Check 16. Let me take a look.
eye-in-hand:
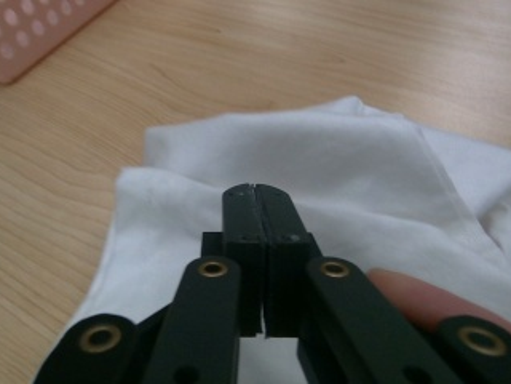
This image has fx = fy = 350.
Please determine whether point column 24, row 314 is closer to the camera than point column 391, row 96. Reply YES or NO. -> YES
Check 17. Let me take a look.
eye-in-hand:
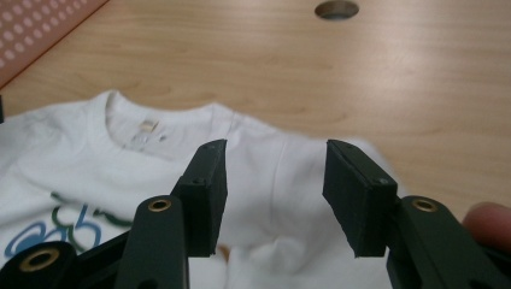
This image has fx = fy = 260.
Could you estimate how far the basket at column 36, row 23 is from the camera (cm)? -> About 33.2 cm from the camera.
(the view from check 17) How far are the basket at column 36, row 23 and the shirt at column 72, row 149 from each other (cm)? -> approx 22.9 cm
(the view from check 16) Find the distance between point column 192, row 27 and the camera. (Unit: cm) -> 27.3 cm, roughly.
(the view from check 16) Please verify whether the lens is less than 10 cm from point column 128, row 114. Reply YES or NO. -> NO
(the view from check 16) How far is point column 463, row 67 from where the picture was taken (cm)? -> Maybe 23.6 cm.
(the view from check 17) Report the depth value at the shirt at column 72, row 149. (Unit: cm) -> 22.3 cm from the camera.
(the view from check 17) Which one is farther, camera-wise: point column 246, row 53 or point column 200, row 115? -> Point column 246, row 53, I'd say.
